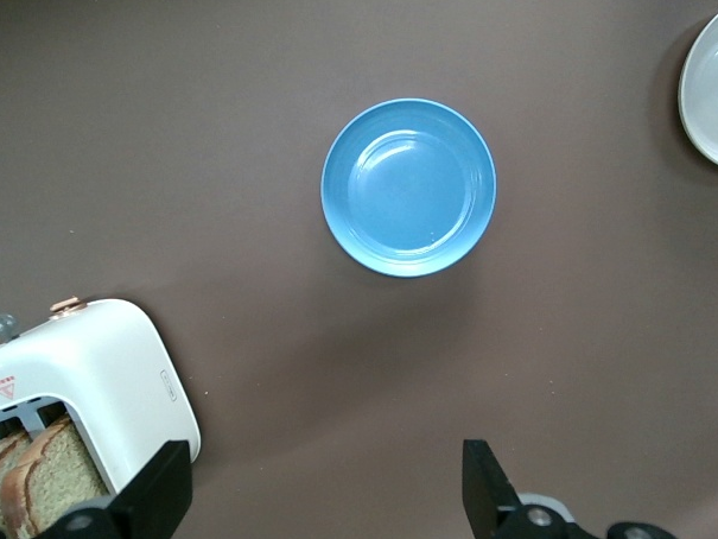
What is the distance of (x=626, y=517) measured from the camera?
0.63 metres

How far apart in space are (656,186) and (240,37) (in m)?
0.52

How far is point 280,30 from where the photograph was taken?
1.659ft

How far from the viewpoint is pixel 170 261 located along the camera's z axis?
54.1 cm

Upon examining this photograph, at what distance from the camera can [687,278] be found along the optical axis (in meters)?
0.58

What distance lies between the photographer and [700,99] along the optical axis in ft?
1.75

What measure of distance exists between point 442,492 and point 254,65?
1.908ft

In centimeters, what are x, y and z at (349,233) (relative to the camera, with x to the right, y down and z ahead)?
(-1.1, -4.2, 53.4)

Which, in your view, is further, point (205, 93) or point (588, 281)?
point (588, 281)

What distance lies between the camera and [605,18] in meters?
0.52

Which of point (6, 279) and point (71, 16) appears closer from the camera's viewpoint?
point (71, 16)

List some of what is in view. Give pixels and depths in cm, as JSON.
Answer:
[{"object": "blue plate", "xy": [408, 188], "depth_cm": 53.7}, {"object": "white toaster", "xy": [91, 381], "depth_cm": 40.5}]

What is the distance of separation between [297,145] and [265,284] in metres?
0.17

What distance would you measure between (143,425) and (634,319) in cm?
58.8

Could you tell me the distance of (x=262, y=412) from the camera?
579 mm

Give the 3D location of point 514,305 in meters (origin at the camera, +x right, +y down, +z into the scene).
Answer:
(0.194, 0.045, 0.573)

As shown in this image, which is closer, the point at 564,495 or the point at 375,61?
the point at 375,61

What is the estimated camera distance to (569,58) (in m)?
0.53
